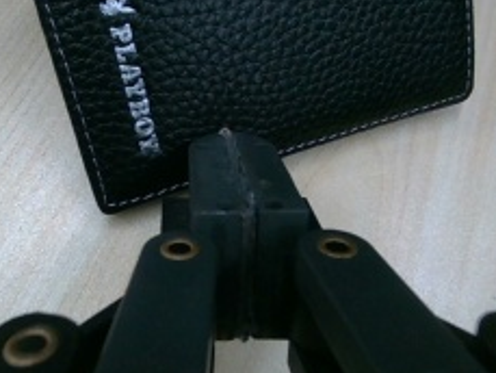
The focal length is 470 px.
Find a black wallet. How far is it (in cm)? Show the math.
Position in the image: (252, 3)
Edge pixels: (48, 45), (471, 45)
Apparent size = 471 − 48 = 423 px
True size ≈ 10.2 cm
Distance from the camera = focal length × true size / apparent size = 470 × 10.2 / 423 = 11.3 cm
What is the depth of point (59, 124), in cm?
11.6
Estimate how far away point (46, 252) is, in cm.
10.6
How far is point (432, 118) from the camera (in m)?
0.124
